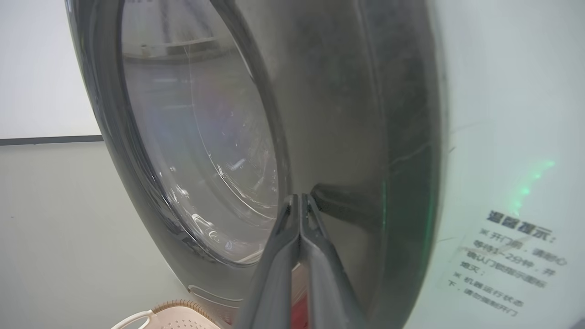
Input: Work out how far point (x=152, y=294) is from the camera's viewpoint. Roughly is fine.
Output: 21in.
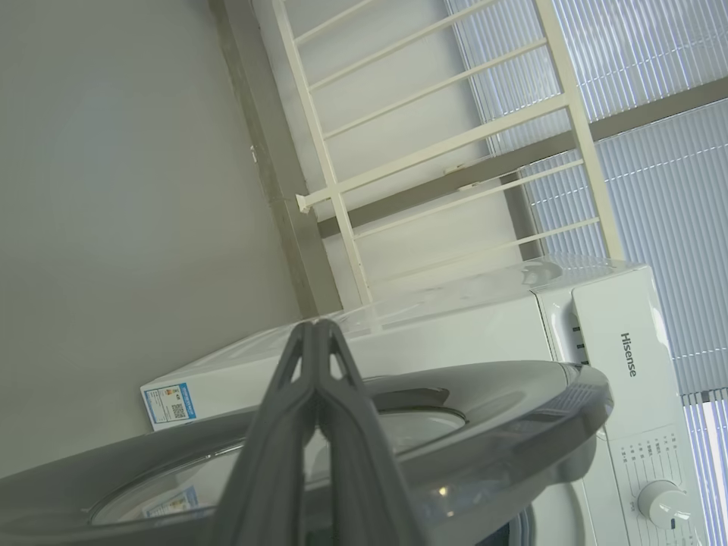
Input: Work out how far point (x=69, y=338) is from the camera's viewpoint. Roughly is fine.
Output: 21in.
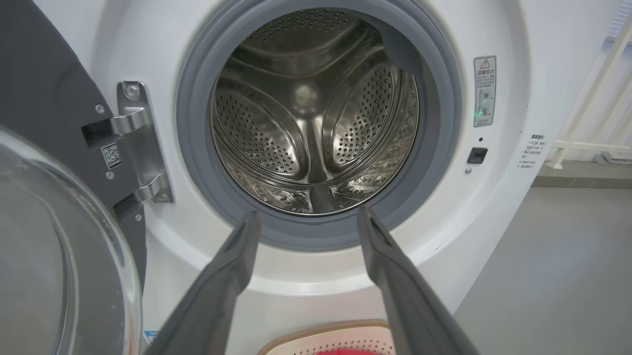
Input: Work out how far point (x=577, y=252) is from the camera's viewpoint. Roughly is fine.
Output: 31in.
